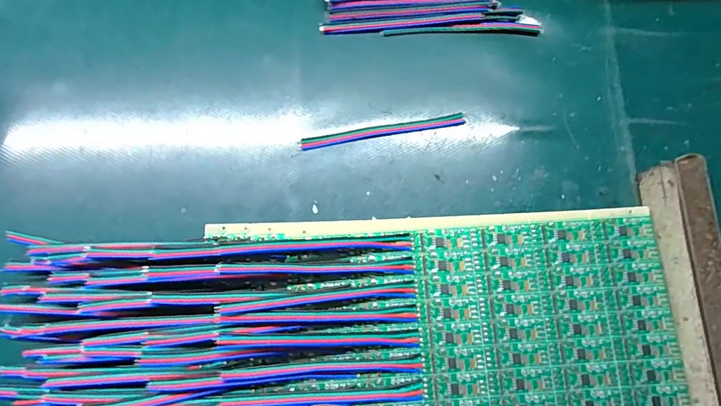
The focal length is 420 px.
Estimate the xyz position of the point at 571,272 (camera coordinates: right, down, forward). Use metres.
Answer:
(0.110, 0.036, 0.216)

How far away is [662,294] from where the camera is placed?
0.21m

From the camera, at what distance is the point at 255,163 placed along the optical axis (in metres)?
0.23

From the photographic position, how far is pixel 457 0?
0.807 ft

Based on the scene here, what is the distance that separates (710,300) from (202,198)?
259 mm

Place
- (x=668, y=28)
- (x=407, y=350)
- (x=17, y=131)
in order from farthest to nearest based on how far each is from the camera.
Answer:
(x=668, y=28)
(x=17, y=131)
(x=407, y=350)

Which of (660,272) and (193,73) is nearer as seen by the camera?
(660,272)

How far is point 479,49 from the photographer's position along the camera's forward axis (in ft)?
0.81

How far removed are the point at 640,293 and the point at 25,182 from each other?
333mm

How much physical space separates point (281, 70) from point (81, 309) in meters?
0.16

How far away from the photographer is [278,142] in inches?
9.32

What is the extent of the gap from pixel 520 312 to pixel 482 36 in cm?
16.0

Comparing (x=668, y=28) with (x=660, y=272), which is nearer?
(x=660, y=272)

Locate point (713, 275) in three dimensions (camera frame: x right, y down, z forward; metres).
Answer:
(0.168, 0.034, 0.198)

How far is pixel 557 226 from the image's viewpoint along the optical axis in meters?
0.22

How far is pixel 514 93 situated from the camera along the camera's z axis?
24.5cm

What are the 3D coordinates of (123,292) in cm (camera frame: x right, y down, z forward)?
(-11.3, 4.3, 19.9)

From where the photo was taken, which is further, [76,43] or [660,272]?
[76,43]

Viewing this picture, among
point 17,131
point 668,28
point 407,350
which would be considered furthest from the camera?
point 668,28

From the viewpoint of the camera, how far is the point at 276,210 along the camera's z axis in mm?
227

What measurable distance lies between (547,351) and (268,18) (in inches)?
9.59

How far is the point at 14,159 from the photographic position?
230 millimetres

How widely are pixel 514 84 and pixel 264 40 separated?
0.499ft
